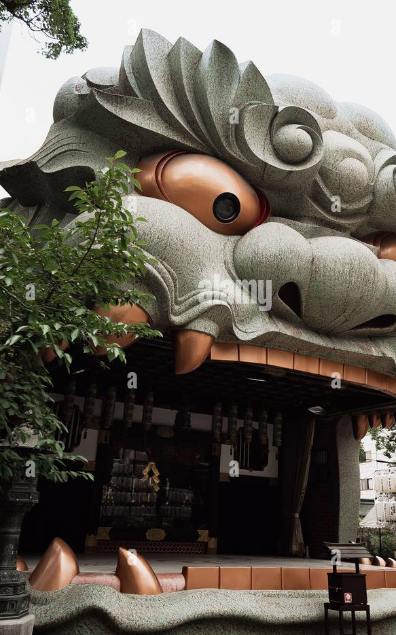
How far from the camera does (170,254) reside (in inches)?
281

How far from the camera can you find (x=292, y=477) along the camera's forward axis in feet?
40.6

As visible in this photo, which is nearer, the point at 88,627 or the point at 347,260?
the point at 88,627

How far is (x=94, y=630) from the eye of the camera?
6.31 m

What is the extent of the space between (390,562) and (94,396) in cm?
622

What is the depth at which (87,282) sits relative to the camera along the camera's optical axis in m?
4.83

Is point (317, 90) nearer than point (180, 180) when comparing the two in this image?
No

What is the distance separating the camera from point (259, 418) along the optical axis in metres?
11.5

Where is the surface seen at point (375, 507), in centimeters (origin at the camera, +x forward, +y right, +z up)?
(2049, 686, -732)

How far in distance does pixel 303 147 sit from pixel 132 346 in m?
3.95

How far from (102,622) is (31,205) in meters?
6.27

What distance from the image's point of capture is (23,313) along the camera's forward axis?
4.75m

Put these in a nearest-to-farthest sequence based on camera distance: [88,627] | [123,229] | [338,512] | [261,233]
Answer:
1. [123,229]
2. [88,627]
3. [261,233]
4. [338,512]

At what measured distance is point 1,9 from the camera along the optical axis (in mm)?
10417

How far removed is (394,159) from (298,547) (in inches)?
332

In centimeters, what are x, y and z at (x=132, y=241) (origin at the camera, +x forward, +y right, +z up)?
(507, -59, 70)

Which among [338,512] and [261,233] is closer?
[261,233]

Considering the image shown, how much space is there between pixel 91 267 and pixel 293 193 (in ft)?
14.6

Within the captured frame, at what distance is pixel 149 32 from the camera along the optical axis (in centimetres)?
785

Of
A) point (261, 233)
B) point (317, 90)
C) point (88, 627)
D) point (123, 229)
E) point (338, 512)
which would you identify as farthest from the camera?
point (338, 512)

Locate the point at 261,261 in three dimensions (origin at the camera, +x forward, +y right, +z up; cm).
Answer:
(751, 88, 77)

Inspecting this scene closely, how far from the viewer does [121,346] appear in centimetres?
717

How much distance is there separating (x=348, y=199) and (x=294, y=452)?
6266 millimetres
